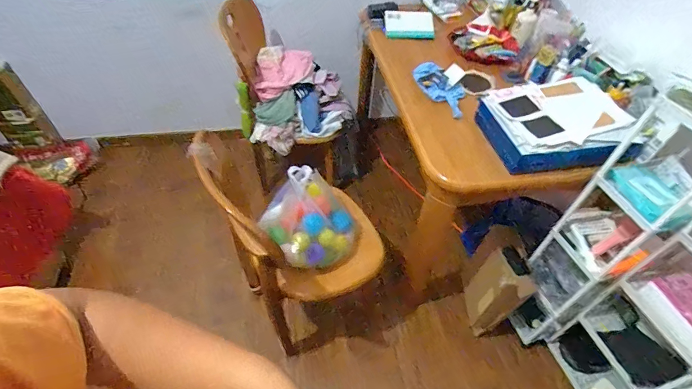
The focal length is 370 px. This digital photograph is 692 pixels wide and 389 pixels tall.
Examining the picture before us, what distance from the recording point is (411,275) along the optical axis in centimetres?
157.8

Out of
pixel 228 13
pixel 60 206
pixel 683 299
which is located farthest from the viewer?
pixel 60 206

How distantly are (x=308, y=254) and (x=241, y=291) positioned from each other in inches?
24.66

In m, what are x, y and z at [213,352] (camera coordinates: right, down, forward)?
(-0.129, 0.154, 0.361)

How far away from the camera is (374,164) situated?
1.933 m

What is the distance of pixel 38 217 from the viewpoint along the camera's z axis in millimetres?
1466

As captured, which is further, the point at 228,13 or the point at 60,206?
the point at 60,206

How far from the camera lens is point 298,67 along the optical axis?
1.516m

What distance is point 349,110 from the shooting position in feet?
5.433

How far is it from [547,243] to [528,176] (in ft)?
1.038

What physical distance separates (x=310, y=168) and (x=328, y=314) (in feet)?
2.451

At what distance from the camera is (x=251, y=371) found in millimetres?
350

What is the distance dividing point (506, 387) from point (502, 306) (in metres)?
0.355

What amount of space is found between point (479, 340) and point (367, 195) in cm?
79.6

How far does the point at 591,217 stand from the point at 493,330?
0.594m

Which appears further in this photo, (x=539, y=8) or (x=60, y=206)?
(x=60, y=206)

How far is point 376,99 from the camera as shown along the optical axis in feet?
6.318

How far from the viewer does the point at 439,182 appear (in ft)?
3.415

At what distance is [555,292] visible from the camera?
47.54 inches

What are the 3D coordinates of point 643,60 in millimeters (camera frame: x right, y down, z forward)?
(892, -401, 1108)

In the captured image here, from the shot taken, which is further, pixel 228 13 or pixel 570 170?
pixel 228 13

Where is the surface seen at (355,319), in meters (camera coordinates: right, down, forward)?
(0.039, 0.526, 1.561)

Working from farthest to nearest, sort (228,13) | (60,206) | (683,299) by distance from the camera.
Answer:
(60,206), (228,13), (683,299)
